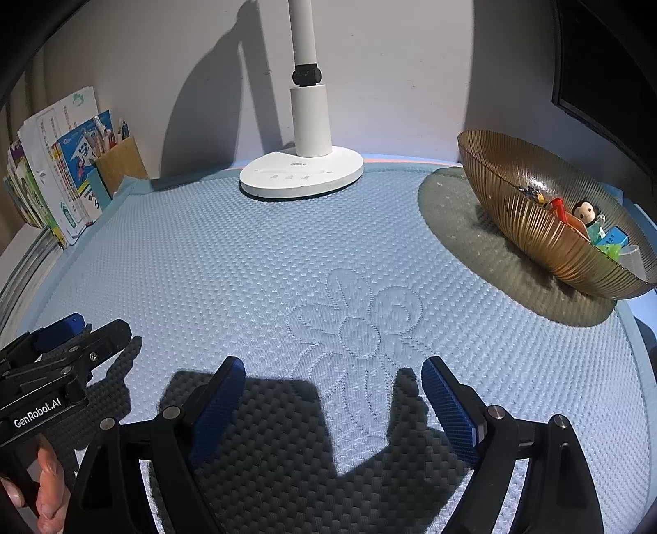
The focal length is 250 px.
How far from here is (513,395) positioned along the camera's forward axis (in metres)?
0.112

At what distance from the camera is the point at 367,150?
0.359 m

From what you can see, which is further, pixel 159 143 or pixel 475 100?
pixel 159 143

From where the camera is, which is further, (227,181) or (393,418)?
(227,181)

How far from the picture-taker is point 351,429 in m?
0.114

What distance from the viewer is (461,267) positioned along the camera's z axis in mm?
180

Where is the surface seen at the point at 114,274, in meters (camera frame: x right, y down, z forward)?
(-0.240, -0.018, 0.205)

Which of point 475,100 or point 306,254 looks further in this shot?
point 475,100

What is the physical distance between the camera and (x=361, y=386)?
0.128m

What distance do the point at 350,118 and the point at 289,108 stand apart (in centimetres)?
9.8

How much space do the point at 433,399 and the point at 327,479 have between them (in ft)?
0.207

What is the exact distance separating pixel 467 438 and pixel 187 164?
1.796 ft

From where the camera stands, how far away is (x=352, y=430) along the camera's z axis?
11.3 centimetres

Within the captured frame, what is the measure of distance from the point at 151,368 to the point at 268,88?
39.6cm

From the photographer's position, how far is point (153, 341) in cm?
15.1

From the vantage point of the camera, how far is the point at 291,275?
0.185 metres

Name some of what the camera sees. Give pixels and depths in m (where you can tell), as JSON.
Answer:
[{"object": "blue block", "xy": [614, 237]}, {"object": "stitched flower", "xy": [354, 325], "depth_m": 0.154}, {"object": "ribbed amber bowl", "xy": [530, 222], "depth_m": 0.126}]

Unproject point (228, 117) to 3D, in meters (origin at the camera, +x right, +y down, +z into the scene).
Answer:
(-0.172, -0.290, 0.327)
